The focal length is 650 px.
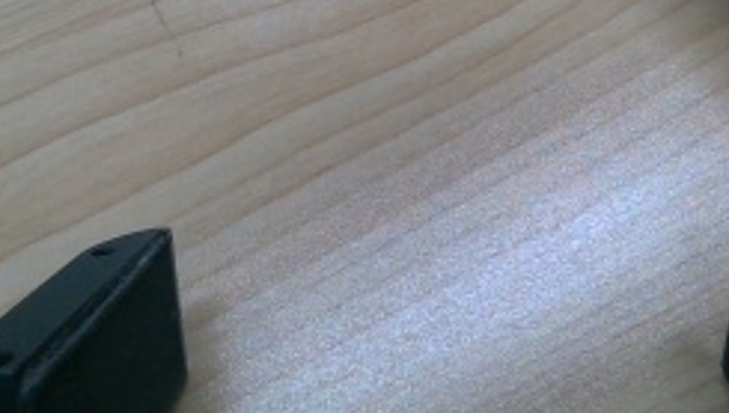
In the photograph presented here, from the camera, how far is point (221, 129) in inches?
4.86

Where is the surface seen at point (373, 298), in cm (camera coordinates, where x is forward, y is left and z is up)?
(10.5, -0.2, -1.5)

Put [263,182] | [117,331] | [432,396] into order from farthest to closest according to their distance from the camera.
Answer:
[263,182]
[432,396]
[117,331]

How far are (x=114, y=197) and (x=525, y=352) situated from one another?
0.076 metres

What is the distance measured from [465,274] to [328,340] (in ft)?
0.081

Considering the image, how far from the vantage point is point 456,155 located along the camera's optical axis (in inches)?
4.64

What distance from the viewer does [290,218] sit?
113 millimetres

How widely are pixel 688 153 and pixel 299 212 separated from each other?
72 mm

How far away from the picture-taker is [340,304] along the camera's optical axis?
0.344 ft

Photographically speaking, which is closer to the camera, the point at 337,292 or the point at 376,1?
the point at 337,292

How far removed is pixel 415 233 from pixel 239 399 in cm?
3.9

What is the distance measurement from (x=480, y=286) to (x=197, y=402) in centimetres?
4.8

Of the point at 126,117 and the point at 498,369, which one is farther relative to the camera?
the point at 126,117

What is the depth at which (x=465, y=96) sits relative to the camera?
0.124m

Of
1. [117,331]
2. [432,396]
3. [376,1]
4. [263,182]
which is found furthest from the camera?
[376,1]

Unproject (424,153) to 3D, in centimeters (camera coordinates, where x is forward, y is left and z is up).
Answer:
(11.9, -1.1, 1.0)

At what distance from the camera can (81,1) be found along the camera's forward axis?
0.466 feet

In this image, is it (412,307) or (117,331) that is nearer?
(117,331)

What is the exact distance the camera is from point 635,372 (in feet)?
0.318

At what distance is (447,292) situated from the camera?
105 mm

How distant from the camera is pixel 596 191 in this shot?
113 millimetres

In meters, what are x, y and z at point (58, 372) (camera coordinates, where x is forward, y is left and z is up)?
(0.063, 0.029, -0.016)

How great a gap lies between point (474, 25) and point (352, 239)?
0.178 ft
